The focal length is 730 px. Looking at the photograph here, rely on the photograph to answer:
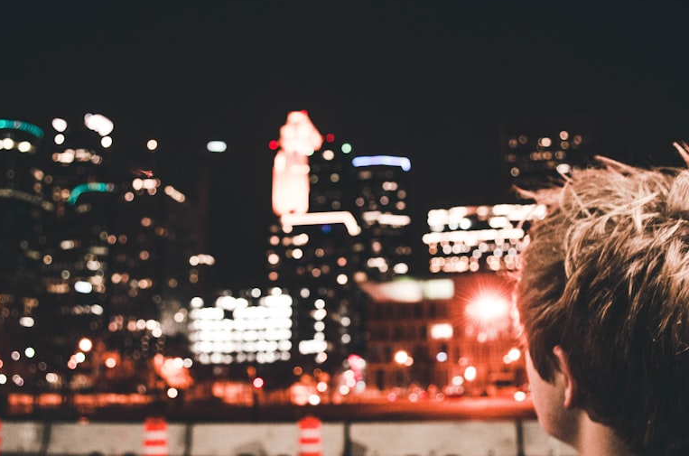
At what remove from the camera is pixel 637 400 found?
133cm

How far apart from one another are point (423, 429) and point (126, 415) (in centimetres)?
2754

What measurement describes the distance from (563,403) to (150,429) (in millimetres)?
14289

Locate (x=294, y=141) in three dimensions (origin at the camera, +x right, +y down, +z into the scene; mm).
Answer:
(-4407, -7668, 64203)

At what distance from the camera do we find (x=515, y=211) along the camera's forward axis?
2126 mm

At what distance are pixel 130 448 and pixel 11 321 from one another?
69233mm

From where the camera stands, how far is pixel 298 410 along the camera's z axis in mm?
44571

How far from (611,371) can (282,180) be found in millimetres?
69393

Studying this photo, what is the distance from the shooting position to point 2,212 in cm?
6899

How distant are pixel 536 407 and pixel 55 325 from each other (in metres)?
77.1

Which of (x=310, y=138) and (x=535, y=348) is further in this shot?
(x=310, y=138)

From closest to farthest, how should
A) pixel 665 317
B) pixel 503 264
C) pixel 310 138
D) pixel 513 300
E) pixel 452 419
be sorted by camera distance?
pixel 665 317
pixel 513 300
pixel 503 264
pixel 452 419
pixel 310 138

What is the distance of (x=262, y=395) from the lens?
6488 cm

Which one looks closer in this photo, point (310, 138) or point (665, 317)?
point (665, 317)

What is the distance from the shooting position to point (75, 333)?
65952 millimetres

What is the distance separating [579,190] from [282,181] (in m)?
69.0

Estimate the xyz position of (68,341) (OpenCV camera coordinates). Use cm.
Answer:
(-1933, 795, 5004)

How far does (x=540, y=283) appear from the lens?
57.8 inches

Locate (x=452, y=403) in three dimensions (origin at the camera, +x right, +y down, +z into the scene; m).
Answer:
(9.29, 15.06, 62.70)

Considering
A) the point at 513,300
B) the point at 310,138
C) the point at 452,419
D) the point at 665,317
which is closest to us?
the point at 665,317

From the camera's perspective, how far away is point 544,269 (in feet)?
4.80

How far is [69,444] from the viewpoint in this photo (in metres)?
16.8
